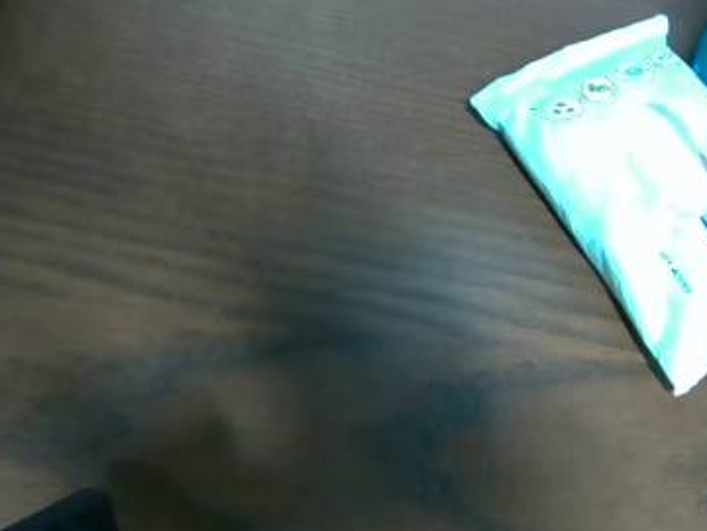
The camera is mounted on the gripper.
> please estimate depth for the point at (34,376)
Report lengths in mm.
183 mm.
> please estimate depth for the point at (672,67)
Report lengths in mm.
220 mm.
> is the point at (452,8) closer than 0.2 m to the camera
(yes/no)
No.
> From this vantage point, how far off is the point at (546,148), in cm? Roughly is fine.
22 cm.
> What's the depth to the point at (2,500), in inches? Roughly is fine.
7 in.
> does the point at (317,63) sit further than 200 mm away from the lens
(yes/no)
Yes.
